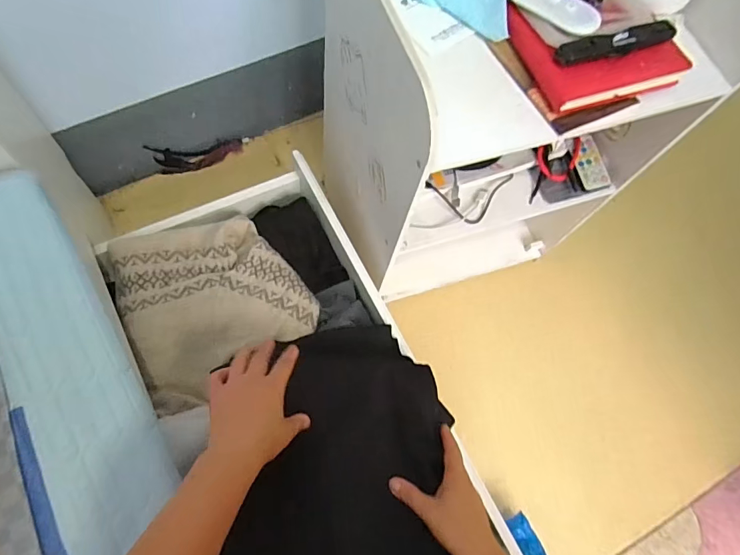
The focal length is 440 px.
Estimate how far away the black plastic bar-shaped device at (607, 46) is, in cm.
41.4
